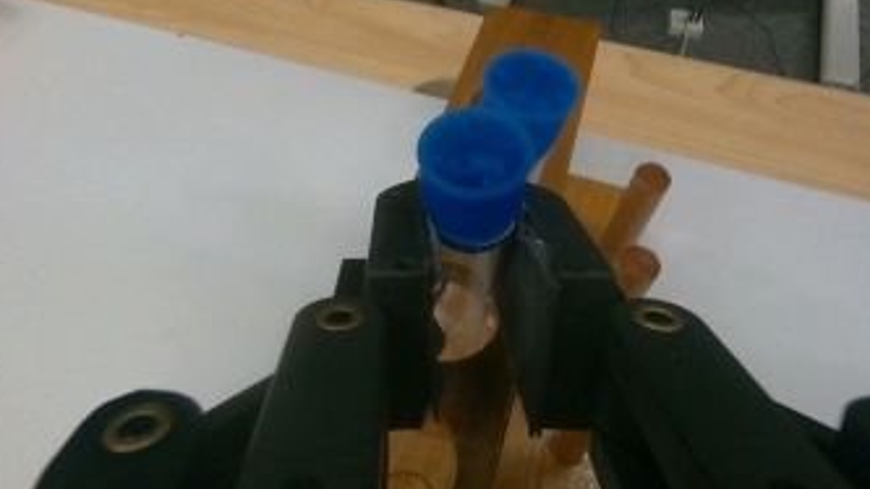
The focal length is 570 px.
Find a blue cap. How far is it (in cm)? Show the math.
Location: (474, 142)
Endpoints: (475, 108), (475, 249)
Apparent span = 249 - 108 = 141 px
Real span ≈ 1.9 cm
Depth = focal length × real span / apparent span = 570 × 1.9 / 141 = 7.7 cm
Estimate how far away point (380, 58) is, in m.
0.33
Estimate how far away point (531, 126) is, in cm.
7.8
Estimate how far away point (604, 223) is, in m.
0.21
